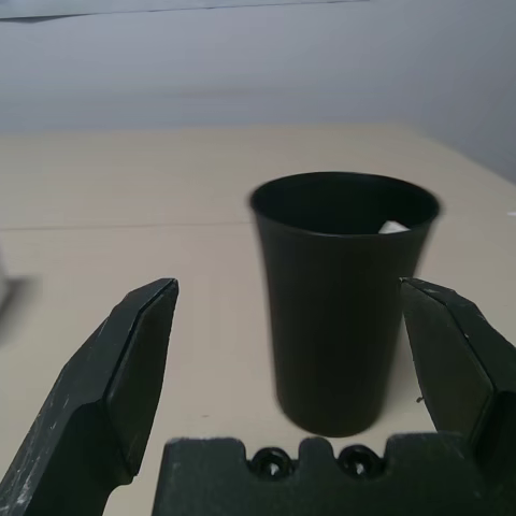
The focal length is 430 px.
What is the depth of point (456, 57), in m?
1.075
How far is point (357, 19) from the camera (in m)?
1.029
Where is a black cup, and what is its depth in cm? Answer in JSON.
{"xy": [342, 300], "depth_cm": 17.6}
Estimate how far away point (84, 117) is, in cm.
117.3
